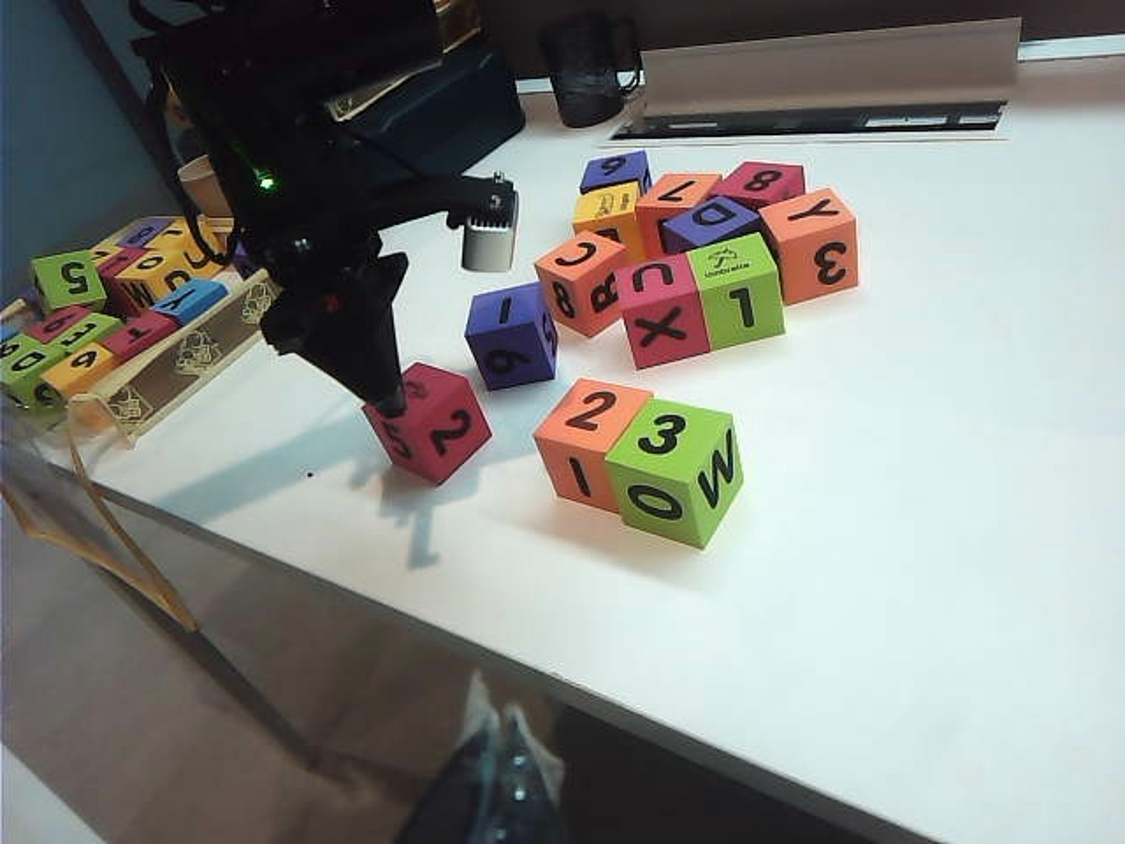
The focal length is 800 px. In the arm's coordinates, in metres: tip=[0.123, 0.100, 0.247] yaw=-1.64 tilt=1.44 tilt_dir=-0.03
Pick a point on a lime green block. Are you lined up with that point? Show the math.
Lime green block: at (674, 465)
Where the gripper would land if lowered vertically: below the picture
Offset right in the picture ≈ 0.005 m
Offset up in the picture ≈ 0.239 m
Picture right, in the arm's axes = (cos(yaw), sin(yaw)) = (cos(-1.64), sin(-1.64)) = (-0.069, -0.998)
Picture up, in the arm's axes = (-sin(yaw), cos(yaw)) = (0.998, -0.069)
Move = offset right * picture right + offset up * picture up = 0.005 * (-0.069, -0.998) + 0.239 * (0.998, -0.069) = (0.238, -0.021) m
Goal = tip + move = (0.123, 0.100) + (0.238, -0.021) = (0.361, 0.079) m
Length of the move = sqrt(0.238^2 + (-0.021)^2) = 0.239 m
Lined up (within 0.02 m)? 0.239 >= 0.02, so no
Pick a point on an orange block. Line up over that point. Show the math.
Orange block: at (591, 417)
Where the gripper would land if lowered vertically: below the picture
Offset right in the picture ≈ -0.036 m
Offset up in the picture ≈ 0.287 m
Picture right, in the arm's axes = (cos(yaw), sin(yaw)) = (cos(-1.64), sin(-1.64)) = (-0.069, -0.998)
Picture up, in the arm's axes = (-sin(yaw), cos(yaw)) = (0.998, -0.069)
Move = offset right * picture right + offset up * picture up = -0.036 * (-0.069, -0.998) + 0.287 * (0.998, -0.069) = (0.289, 0.016) m
Goal = tip + move = (0.123, 0.100) + (0.289, 0.016) = (0.412, 0.116) m
Length of the move = sqrt(0.289^2 + 0.016^2) = 0.289 m
Lined up already (within 0.02 m)? 0.289 >= 0.02, so no
